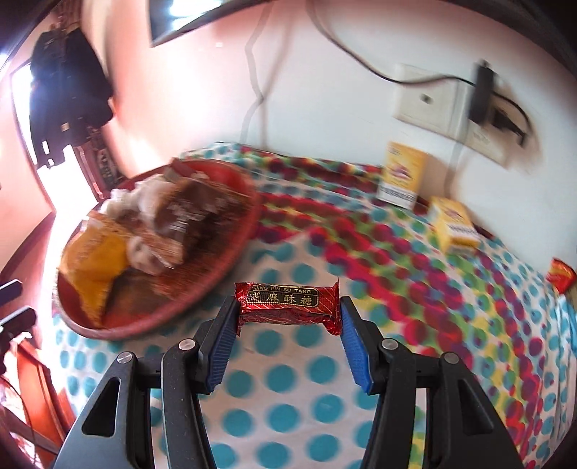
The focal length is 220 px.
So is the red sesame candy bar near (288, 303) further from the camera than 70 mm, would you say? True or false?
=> true
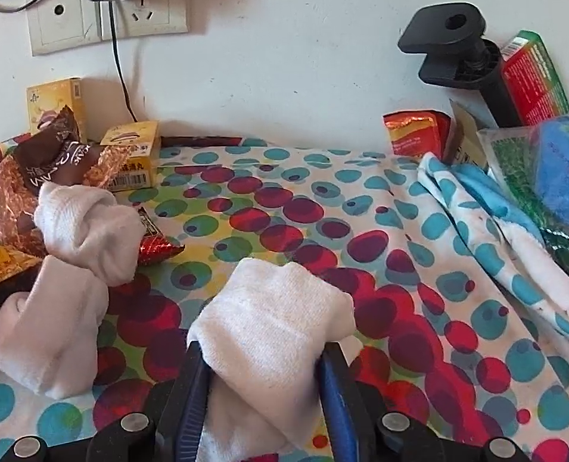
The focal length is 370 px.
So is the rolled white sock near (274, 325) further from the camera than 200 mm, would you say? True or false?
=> false
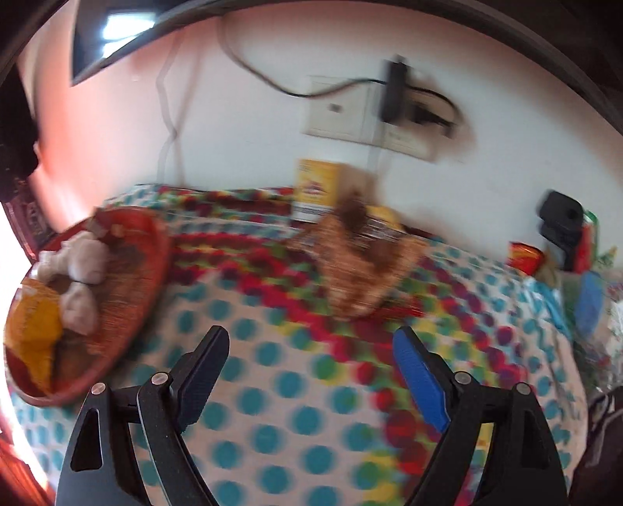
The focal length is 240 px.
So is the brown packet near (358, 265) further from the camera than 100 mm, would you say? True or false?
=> true
